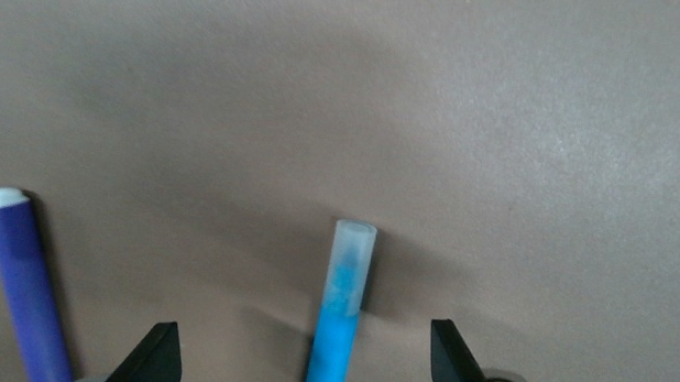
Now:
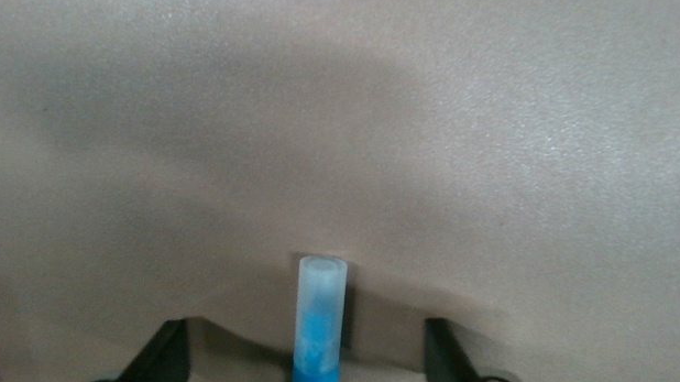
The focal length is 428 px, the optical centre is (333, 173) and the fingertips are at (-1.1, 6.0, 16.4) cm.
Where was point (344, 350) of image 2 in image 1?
[365, 302]
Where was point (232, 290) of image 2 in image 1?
[275, 241]
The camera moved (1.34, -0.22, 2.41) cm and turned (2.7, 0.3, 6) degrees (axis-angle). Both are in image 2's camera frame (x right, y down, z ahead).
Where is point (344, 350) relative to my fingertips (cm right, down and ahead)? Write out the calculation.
In image 1: (365, 302)
Lens distortion: small
With the camera's turn undone = (365, 302) rotated by (-2.7, -0.3, -6) degrees = (378, 320)
Disparity in x = 378 - 344 = 34 px
Pixels from centre = 378 - 333 = 45 px
Depth = (focal length * move right - pixels from centre * move ahead) / disparity = (428 * 1.34 - 45 * 2.41) / 34 = (573.52 - 108.45) / 34 = 465.07 / 34 = 13.7 cm
Right of the camera = (x - centre x) * depth / focal length = (344 - 333) * 13.7 / 428 = 0.4 cm
Down from the camera = (y - centre y) * depth / focal length = (350 - 173) * 13.7 / 428 = 5.7 cm
From the fingertips = (right, down, depth) - fingertips = (0.4, 5.7, 13.7) - (-1.1, 6.0, 16.4) = (1.5, -0.3, -2.7) cm
Is that point where the fingertips would close? maybe
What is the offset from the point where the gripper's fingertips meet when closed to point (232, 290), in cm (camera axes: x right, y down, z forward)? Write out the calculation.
In image 1: (275, 241)
Lens distortion: small
With the camera's turn undone = (275, 241) rotated by (-2.7, -0.3, -6) degrees = (281, 268)
Disparity in x = 281 - 232 = 49 px
Pixels from centre = 281 - 333 = -52 px
Depth = (focal length * move right - pixels from centre * move ahead) / disparity = (428 * 1.34 - (-52) * 2.41) / 49 = (573.52 - (-125.32)) / 49 = 698.84 / 49 = 14.3 cm
Right of the camera = (x - centre x) * depth / focal length = (232 - 333) * 14.3 / 428 = -3.4 cm
Down from the camera = (y - centre y) * depth / focal length = (290 - 173) * 14.3 / 428 = 3.9 cm
From the fingertips = (right, down, depth) - fingertips = (-3.4, 3.9, 14.3) - (-1.1, 6.0, 16.4) = (-2.3, -2.1, -2.1) cm
Is that point where the fingertips would close? no
